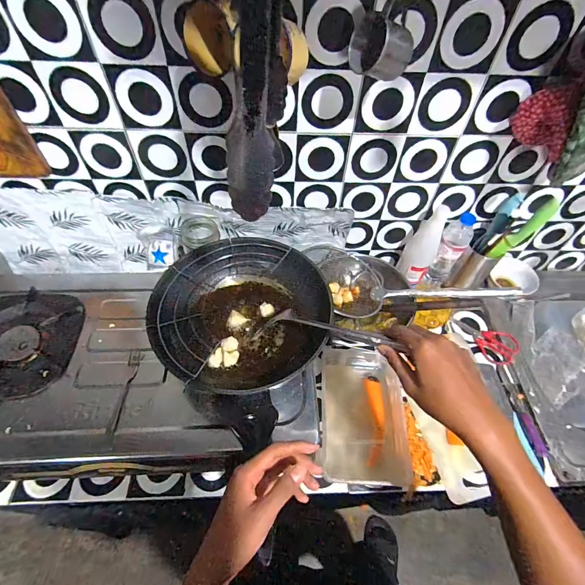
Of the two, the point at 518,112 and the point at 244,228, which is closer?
the point at 518,112

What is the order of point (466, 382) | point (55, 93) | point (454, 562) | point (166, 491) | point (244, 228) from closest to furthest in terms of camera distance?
point (466, 382)
point (55, 93)
point (166, 491)
point (244, 228)
point (454, 562)

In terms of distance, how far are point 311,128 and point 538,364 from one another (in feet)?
2.343

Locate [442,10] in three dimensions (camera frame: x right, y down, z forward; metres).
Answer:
(0.209, -0.393, 0.464)

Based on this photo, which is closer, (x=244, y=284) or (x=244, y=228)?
(x=244, y=284)

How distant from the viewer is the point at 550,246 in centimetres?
86.6

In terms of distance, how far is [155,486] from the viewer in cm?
61.8

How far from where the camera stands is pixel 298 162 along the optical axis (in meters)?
0.649

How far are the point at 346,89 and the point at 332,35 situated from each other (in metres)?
0.079

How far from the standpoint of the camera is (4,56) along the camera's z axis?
19.72 inches

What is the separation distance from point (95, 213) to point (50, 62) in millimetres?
297

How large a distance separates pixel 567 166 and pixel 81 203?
0.912 m

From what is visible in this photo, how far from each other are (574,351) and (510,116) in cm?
51.3

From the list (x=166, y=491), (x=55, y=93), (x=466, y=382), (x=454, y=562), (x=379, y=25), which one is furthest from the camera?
(x=454, y=562)

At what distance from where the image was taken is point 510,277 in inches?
35.70

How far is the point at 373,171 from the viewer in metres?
0.667

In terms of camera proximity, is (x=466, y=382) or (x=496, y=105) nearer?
(x=466, y=382)

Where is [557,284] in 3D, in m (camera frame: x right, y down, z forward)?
(0.775, -0.024, 0.975)

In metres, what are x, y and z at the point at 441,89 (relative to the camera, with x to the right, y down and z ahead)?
(0.246, -0.336, 0.550)

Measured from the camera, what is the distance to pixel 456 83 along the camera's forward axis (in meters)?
0.544

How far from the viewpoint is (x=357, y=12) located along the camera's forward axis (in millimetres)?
461

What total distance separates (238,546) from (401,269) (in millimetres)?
687

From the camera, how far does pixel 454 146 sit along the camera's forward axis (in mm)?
632
